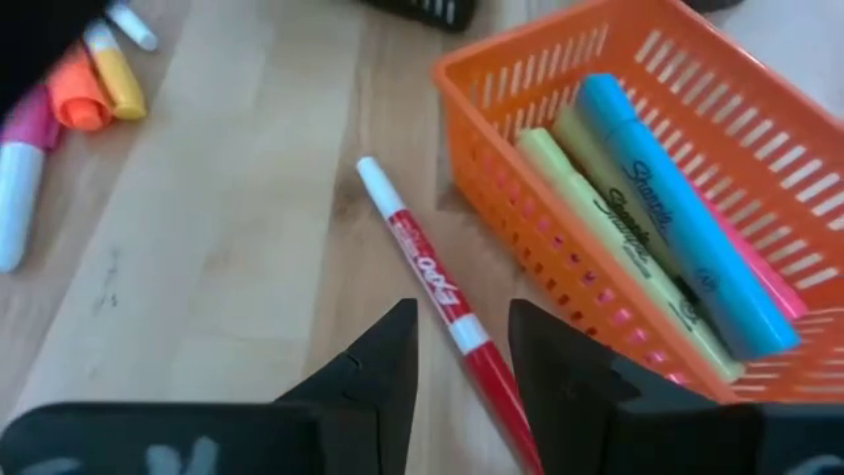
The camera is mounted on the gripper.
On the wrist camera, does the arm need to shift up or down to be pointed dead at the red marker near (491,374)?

down

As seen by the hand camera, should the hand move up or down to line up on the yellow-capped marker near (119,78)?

up

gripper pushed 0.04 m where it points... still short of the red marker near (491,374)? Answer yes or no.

no

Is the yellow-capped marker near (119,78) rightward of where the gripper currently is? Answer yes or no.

no

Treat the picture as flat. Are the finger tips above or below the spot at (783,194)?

below

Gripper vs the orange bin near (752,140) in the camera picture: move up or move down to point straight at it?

up

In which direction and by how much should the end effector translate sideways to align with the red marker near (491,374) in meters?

0.012 m right

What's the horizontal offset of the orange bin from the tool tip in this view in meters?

0.117 m right

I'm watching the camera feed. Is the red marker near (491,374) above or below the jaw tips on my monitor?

below

